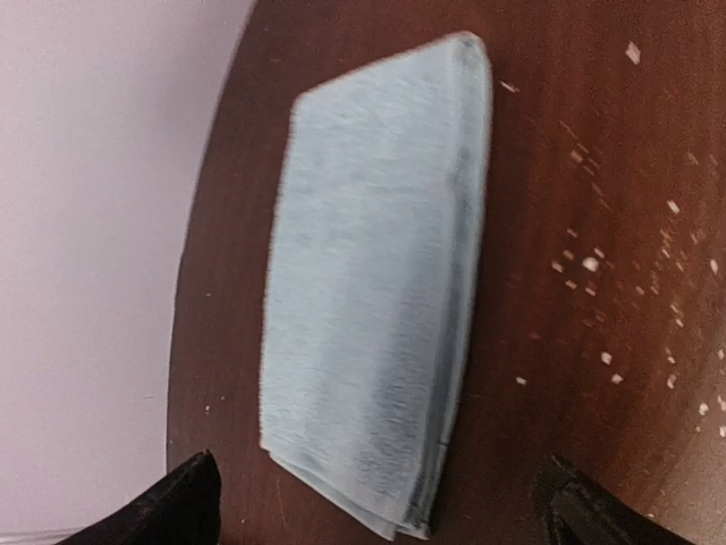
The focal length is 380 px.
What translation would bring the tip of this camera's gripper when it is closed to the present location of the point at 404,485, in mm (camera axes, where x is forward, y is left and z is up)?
(104, -17, -61)

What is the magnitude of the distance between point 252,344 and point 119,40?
17.31 inches

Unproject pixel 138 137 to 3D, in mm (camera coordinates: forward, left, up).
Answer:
(427, 318, 199)

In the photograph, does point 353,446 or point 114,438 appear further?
point 114,438

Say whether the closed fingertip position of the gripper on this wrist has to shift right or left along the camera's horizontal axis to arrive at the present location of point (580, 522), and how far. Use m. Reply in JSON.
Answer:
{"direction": "right", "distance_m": 0.046}

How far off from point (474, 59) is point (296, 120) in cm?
15.7

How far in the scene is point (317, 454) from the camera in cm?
25.3

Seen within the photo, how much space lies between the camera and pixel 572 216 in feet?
0.494

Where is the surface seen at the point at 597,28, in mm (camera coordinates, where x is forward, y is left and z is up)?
(136, -110, 125)

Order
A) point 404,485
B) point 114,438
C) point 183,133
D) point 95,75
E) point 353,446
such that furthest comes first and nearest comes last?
point 114,438
point 183,133
point 95,75
point 353,446
point 404,485

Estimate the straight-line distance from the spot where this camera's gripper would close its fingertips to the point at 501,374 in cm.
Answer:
9.8

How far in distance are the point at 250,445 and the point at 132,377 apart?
31.1 cm

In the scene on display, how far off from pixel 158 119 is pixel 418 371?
0.484 meters

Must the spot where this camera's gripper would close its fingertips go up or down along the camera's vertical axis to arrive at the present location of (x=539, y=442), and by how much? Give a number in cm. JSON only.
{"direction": "down", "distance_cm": 1.9}

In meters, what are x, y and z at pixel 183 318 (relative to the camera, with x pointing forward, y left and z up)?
(0.495, 0.269, -0.048)

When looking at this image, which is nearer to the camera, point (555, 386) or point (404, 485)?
point (555, 386)

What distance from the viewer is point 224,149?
429mm

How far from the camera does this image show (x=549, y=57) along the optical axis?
0.512 ft

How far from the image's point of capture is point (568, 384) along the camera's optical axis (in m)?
0.147

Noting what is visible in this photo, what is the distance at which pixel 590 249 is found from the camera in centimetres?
14.4

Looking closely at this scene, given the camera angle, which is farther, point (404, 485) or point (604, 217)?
point (404, 485)

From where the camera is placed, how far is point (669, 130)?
4.62 inches

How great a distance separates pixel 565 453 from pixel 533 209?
112mm

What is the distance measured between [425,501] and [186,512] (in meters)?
0.155

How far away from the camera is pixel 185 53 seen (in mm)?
425

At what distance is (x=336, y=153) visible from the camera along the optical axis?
254mm

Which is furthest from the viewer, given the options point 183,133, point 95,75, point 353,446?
point 183,133
